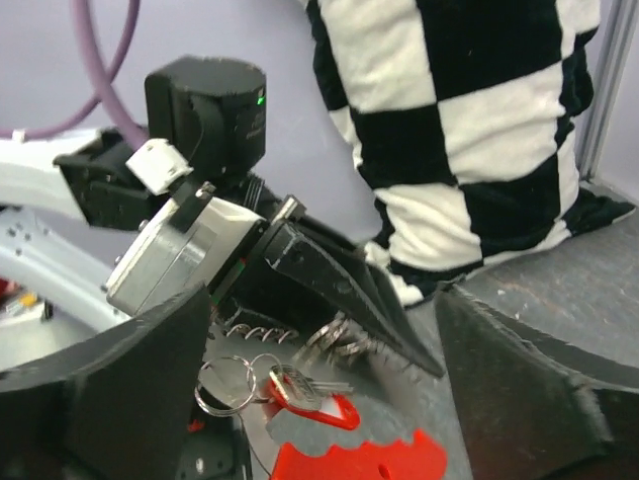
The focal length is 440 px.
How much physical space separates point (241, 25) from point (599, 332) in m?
0.619

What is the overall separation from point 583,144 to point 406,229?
0.449 metres

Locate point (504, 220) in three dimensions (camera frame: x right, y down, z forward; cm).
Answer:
(25.6, -2.7, 60.0)

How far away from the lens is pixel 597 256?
0.648 metres

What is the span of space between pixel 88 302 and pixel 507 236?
0.531 m

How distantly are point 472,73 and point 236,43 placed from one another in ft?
1.073

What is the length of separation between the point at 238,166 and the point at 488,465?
0.212 m

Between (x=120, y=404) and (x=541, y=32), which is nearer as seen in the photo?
(x=120, y=404)

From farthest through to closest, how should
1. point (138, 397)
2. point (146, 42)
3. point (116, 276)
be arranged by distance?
point (146, 42) > point (116, 276) > point (138, 397)

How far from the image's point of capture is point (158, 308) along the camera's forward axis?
117mm

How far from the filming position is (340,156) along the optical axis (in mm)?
744

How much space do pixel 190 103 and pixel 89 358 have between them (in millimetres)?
183

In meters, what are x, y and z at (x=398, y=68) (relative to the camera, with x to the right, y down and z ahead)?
(0.089, -0.192, 0.488)

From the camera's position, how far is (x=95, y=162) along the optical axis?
0.298 meters

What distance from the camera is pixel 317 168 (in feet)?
2.457

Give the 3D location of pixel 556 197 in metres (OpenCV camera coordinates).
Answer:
(0.343, -0.061, 0.623)

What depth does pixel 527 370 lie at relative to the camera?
8.2 cm

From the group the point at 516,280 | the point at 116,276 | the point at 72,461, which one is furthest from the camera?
the point at 516,280

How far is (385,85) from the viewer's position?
0.509 metres

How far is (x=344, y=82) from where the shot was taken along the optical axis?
567 millimetres

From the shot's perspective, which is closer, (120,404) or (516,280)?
(120,404)

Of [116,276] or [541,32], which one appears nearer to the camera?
[116,276]

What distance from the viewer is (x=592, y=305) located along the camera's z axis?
22.78 inches
